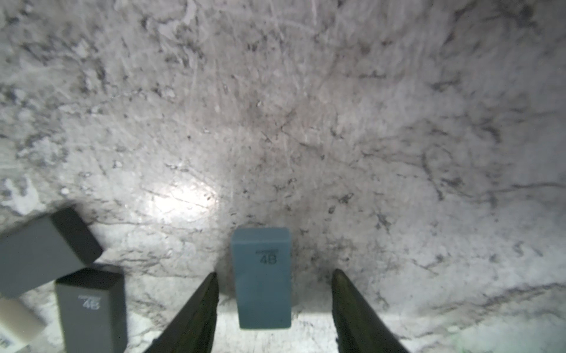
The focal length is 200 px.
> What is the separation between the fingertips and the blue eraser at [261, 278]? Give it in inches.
The distance from the fingertips to the blue eraser at [261, 278] is 0.6 in.
